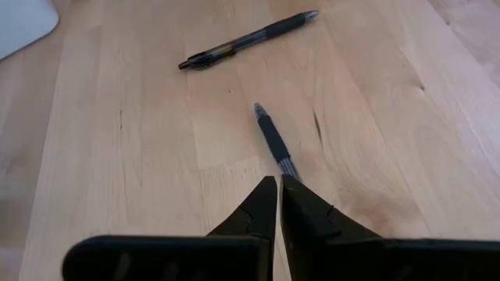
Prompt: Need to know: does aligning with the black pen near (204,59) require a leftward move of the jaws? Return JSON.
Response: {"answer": true}

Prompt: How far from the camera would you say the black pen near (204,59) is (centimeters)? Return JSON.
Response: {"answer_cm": 23.7}

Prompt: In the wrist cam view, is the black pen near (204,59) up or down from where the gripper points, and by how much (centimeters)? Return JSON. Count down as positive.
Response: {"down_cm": -4.8}

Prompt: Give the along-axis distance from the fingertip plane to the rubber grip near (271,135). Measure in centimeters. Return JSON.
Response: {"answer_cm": 8.7}

